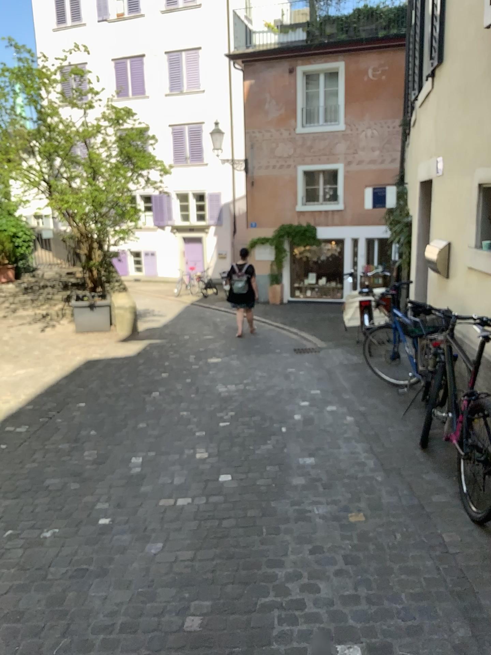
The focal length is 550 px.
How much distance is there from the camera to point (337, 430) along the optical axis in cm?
450

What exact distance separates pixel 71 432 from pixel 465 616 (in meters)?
3.48

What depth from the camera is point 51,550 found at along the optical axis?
9.52 feet

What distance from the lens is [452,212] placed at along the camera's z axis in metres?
4.78

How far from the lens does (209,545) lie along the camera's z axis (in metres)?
2.87

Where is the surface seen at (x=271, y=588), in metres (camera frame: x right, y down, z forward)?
(0.11, 1.18, 2.47)

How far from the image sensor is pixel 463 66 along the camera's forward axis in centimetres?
439

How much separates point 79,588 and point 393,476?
2.03m

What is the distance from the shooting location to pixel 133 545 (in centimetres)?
291

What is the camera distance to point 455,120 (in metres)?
4.60

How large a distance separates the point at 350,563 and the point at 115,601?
1.10 m

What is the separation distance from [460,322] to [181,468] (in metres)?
2.48

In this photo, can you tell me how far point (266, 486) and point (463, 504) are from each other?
1.17 m

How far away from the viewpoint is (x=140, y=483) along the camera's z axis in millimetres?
3664

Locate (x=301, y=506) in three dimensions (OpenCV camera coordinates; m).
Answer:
(0.32, 1.06, 3.22)

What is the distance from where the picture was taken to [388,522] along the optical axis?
3.00m

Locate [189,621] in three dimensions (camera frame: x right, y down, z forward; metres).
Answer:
(-0.24, 1.23, 2.29)
